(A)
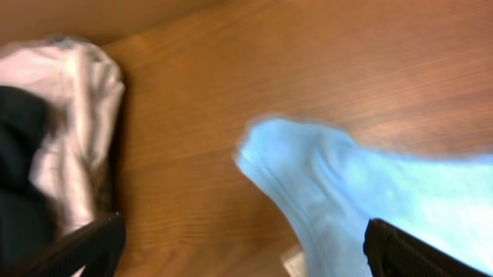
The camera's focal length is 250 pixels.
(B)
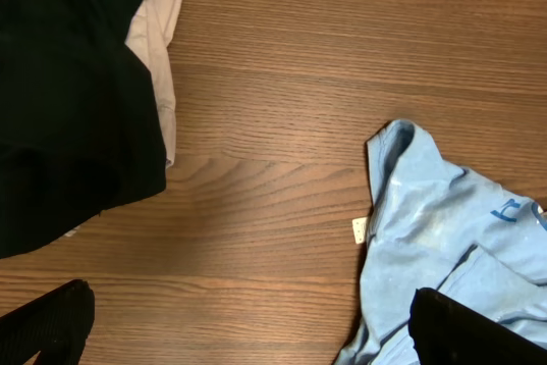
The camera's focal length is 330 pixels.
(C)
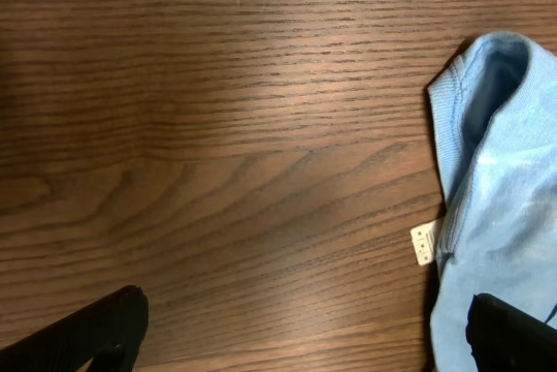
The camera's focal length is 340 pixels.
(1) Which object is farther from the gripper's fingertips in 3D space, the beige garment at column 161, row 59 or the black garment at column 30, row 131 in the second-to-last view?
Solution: beige garment
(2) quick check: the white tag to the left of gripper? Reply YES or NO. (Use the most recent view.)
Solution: NO
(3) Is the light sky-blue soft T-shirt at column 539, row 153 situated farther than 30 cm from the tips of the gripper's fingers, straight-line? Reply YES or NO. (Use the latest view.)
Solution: NO
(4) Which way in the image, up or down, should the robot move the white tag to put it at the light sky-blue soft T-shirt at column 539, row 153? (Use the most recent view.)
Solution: up
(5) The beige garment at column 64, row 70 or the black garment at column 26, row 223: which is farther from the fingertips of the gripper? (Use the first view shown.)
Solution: beige garment
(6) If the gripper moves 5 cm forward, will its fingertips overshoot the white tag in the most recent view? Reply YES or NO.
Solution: NO
